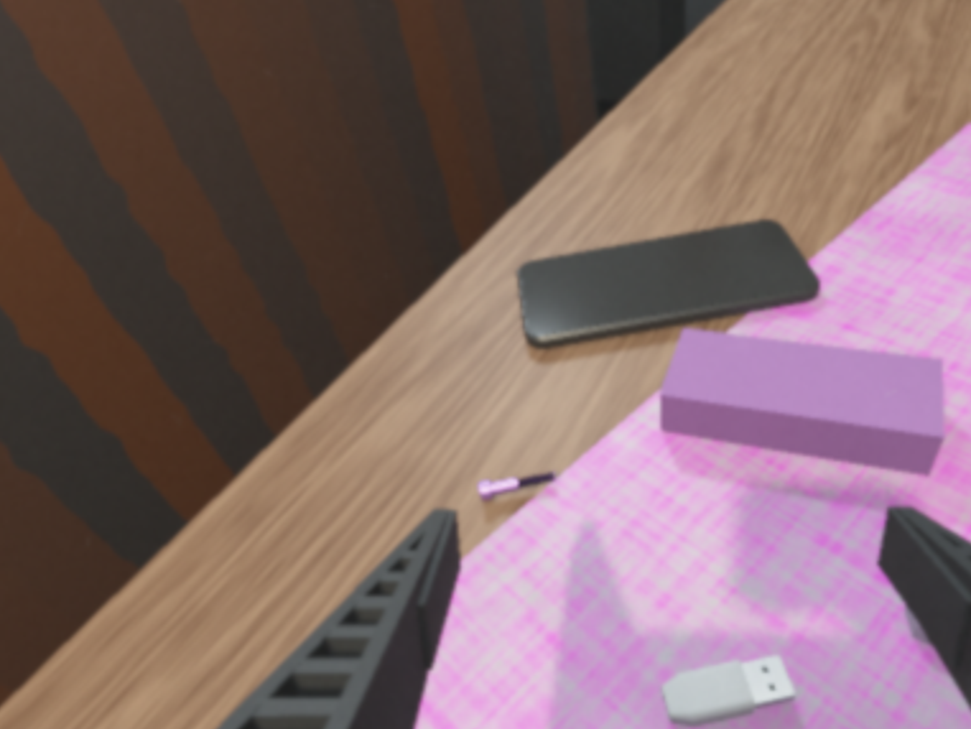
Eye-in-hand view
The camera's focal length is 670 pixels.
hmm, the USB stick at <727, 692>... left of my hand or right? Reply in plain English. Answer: Aligning the TCP with the USB stick at <727, 692> requires a shift to the right.
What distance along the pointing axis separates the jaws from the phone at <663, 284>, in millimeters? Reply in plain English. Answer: The forward offset of the phone at <663, 284> from the gripper's fingertips along the gripper's pointing direction is 209 millimeters.
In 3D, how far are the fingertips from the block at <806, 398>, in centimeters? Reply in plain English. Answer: The distance separating the block at <806, 398> from the fingertips is 12.9 centimeters.
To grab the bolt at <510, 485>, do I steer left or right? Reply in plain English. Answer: To line up with the bolt at <510, 485>, the gripper must shift left.
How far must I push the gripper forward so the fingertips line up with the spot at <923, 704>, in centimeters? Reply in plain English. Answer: Along the gripper's pointing direction, the spot at <923, 704> lies ahead of the fingertips by 2.4 centimeters.
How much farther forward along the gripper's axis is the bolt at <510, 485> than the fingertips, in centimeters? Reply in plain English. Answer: Measured along the approach axis, the fingertips are short of the bolt at <510, 485> by 10.5 centimeters.
